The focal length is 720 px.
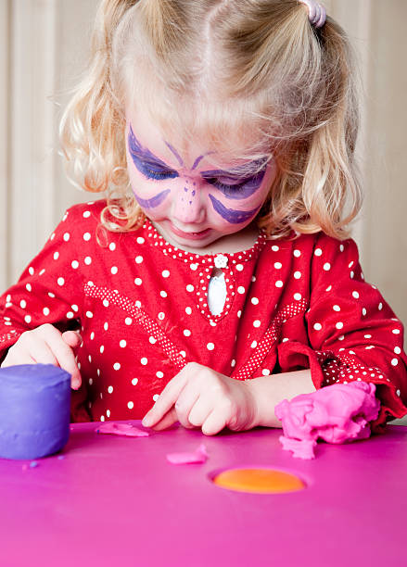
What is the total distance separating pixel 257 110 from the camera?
0.83 metres

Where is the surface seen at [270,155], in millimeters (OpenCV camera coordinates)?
(80, -155, 868)

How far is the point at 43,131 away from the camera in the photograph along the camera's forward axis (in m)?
1.58

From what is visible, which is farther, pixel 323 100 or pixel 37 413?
pixel 323 100

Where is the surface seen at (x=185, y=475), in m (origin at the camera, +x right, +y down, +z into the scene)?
(-0.01, 0.16, 0.61)

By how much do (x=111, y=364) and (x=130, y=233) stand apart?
7.6 inches

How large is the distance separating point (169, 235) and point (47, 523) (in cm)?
58

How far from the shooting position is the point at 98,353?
1.05 m

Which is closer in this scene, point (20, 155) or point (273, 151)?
point (273, 151)

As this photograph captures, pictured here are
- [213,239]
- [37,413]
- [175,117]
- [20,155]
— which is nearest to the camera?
[37,413]

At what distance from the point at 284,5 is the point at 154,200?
11.2 inches

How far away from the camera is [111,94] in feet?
3.17

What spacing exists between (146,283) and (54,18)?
2.56 feet

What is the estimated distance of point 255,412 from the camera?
0.81 m

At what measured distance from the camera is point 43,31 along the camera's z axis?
5.06 feet

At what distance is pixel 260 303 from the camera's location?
1.03 metres

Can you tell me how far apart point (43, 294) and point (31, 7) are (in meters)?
0.80

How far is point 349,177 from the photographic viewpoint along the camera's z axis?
3.32ft

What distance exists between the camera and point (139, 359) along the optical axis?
1021 mm

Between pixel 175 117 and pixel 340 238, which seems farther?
pixel 340 238

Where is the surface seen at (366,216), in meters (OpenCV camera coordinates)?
(0.40, -0.16, 1.76)

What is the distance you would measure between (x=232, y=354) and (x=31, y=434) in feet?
1.39

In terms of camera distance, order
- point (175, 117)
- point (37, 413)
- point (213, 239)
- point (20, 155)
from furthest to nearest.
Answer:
point (20, 155) > point (213, 239) > point (175, 117) > point (37, 413)
